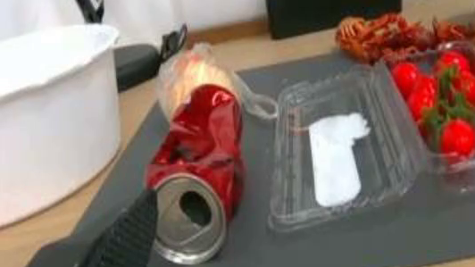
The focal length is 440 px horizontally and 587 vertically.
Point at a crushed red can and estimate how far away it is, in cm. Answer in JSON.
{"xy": [195, 172], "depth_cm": 27.5}
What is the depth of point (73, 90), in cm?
38.8
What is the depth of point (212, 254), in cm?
29.2
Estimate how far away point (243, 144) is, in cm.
43.3
